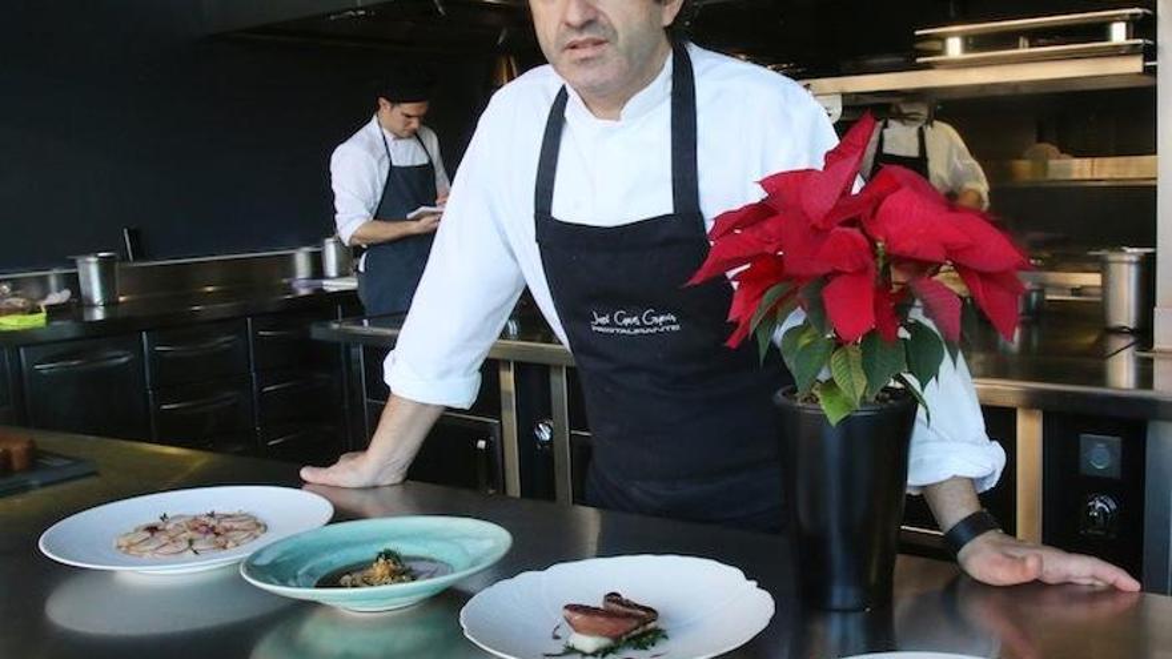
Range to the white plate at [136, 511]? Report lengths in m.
2.08 meters.
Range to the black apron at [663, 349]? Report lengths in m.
2.16 meters.
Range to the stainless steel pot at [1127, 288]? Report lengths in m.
3.39 meters.
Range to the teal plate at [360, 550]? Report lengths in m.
1.86 meters.
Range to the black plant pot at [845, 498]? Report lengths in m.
1.66 meters.
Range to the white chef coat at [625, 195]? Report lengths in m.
2.16 meters.
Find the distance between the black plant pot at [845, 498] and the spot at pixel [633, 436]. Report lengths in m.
0.57 meters.
